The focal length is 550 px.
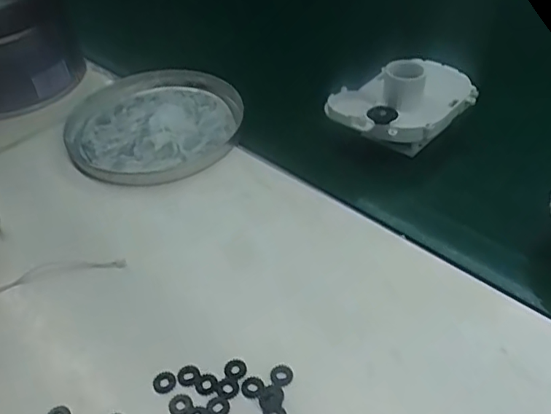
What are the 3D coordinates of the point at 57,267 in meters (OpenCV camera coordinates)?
(-0.124, 0.034, 0.313)

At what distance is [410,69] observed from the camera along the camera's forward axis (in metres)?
0.369

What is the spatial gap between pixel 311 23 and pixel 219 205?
175 mm

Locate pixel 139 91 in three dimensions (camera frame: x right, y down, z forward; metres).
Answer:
(-0.111, -0.094, 0.448)

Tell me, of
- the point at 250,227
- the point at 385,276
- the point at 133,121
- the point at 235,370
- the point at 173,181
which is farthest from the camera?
the point at 133,121

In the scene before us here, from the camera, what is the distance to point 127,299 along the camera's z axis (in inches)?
12.23

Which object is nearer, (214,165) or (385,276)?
(385,276)

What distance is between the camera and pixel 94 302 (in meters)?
0.306

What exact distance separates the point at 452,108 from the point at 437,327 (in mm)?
171

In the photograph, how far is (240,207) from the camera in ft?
1.133

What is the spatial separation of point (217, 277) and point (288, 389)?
85 mm

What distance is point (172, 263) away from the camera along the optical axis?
327 millimetres

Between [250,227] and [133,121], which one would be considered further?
[133,121]

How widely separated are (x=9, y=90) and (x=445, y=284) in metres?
0.367

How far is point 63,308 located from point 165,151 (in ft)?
0.457

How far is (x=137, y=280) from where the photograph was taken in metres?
0.317

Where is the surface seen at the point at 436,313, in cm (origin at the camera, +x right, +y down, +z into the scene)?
(8.1, 5.4, 27.7)

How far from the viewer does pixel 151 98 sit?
0.447m

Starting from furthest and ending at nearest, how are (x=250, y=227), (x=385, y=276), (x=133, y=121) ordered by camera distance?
(x=133, y=121) → (x=250, y=227) → (x=385, y=276)

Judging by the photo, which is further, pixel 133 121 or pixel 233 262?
pixel 133 121

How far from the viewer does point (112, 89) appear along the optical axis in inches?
17.81

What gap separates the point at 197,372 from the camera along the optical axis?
265 millimetres

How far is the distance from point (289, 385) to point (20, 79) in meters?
0.330
